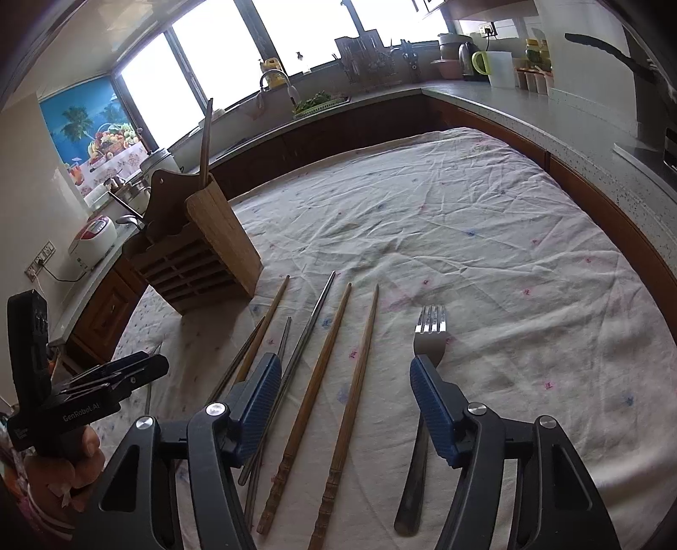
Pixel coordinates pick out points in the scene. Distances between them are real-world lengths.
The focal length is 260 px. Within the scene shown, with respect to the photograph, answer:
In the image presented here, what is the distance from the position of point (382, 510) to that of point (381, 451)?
42 mm

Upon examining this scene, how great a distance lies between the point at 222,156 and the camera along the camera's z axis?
117.5 centimetres

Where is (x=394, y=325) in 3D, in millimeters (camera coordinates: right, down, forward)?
(41, 29, 207)

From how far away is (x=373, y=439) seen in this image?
0.496 feet

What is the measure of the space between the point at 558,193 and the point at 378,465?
1.183ft

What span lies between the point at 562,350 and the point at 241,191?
4.983 ft

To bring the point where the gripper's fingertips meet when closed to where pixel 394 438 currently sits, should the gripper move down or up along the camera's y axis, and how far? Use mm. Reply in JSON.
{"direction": "down", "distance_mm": 59}

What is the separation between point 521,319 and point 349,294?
0.156 metres

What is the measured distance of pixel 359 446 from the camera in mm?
151

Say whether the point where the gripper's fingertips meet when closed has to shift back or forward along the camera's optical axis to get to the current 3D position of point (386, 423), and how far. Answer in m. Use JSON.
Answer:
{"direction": "forward", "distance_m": 0.027}

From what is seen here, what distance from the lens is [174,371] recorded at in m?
0.254

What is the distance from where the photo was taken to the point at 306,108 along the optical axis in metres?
1.139

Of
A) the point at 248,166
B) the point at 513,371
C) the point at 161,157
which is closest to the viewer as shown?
the point at 513,371

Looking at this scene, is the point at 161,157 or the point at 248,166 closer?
the point at 248,166

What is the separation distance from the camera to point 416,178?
0.361 meters

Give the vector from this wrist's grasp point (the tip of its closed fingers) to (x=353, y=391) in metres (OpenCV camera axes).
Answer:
(0.006, 0.037, 0.050)

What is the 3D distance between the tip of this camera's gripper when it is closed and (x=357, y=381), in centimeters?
6.1

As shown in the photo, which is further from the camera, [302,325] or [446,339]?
[302,325]

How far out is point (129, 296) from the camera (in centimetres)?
87.7

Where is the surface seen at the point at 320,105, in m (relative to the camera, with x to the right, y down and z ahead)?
(-0.119, -0.934, 1.078)

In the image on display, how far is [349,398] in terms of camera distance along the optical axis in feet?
0.577

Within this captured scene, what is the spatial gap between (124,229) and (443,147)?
64.75 inches

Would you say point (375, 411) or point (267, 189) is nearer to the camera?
point (375, 411)

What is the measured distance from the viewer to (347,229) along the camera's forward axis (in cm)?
32.3

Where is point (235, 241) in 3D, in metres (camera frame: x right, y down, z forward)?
(-0.126, -0.057, 0.280)

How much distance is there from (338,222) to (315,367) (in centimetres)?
20.5

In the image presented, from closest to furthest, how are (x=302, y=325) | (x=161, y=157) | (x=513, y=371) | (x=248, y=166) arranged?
(x=513, y=371) → (x=302, y=325) → (x=248, y=166) → (x=161, y=157)
